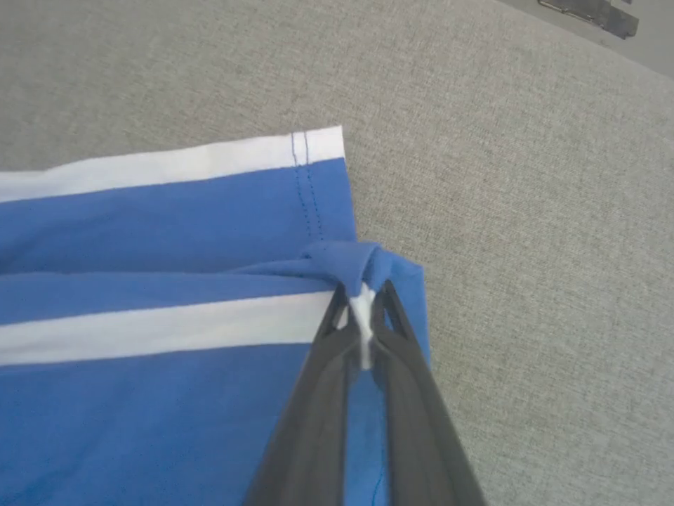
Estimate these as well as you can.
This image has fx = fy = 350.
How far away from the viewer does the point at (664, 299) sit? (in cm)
Around 14.7 centimetres
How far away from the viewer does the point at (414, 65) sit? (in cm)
Around 16.2 centimetres
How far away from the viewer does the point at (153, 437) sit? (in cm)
Around 13.1 centimetres
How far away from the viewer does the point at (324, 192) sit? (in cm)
Around 14.3 centimetres
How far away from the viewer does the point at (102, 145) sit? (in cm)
Around 15.4 centimetres
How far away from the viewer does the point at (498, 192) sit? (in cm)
Around 15.3 centimetres
